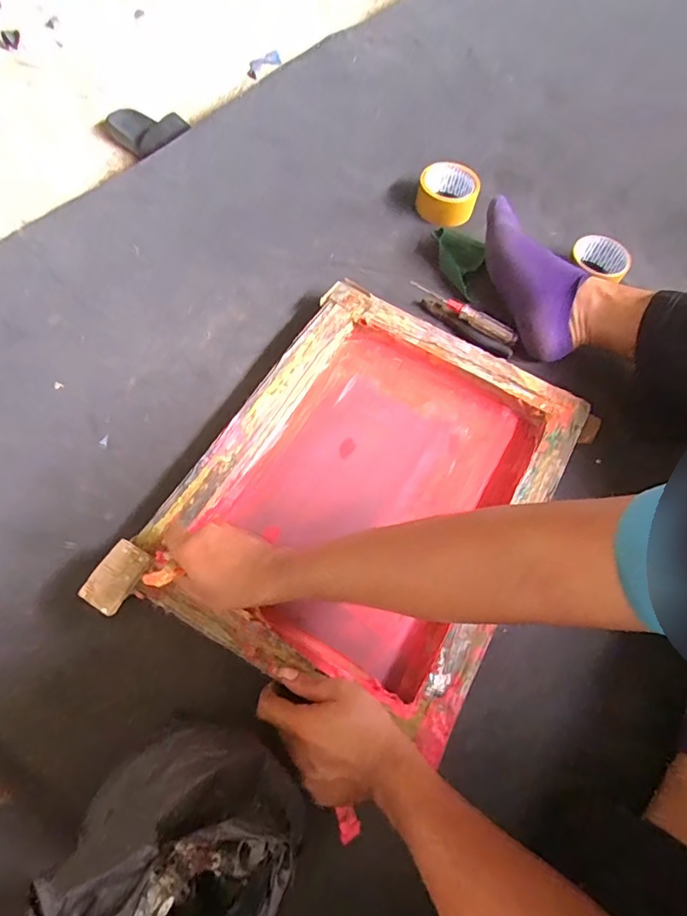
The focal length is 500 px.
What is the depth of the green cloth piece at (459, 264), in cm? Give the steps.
Edges: (464, 233), (464, 300)
Real size ≈ 9.5 cm
Size in pixels = 300 - 233 = 67 px
Depth = focal length * real size / size in pixels = 500 * 9.5 / 67 = 70.9 cm
